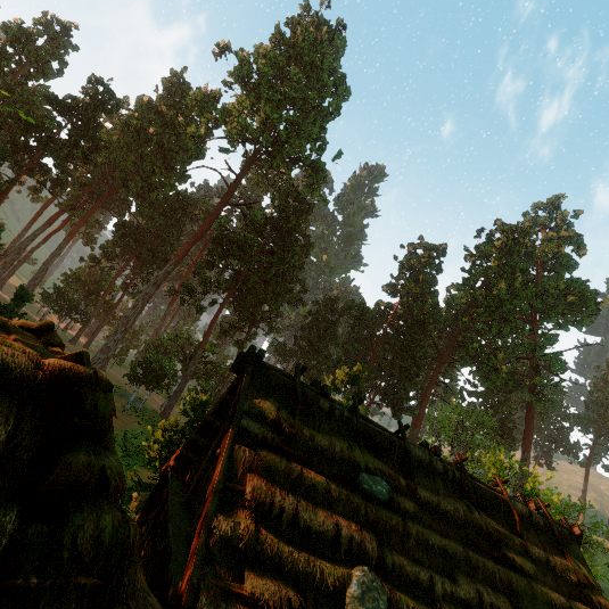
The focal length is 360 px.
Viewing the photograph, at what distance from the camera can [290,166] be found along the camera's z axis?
43.2 m

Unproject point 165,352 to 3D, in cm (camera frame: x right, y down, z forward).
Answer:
(-1811, 608, 4719)

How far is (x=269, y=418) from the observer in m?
8.40

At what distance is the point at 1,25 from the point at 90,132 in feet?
51.2

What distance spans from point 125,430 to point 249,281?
68.9 feet

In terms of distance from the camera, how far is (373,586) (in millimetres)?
7032

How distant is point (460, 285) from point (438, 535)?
170 feet

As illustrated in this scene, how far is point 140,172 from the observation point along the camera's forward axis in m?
44.2

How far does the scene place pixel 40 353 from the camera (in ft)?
15.7

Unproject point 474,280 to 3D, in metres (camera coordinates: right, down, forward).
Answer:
(22.29, -3.32, 48.75)

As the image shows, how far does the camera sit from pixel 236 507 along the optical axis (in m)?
6.85

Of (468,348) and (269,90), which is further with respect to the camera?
(468,348)

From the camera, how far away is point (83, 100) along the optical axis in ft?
118

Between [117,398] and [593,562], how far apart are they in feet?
218

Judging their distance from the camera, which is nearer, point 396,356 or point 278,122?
point 278,122

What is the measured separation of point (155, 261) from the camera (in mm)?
47467

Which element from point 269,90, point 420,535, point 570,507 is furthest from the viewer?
point 269,90

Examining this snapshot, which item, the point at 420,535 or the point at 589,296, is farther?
the point at 589,296

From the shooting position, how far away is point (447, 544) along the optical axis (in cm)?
898

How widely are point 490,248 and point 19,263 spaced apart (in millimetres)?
63080

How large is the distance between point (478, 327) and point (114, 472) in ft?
158

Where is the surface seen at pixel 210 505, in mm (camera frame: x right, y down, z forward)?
(-1656, 3487, 6515)

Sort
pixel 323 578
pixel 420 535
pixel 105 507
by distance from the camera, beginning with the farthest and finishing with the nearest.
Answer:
pixel 420 535 > pixel 323 578 > pixel 105 507
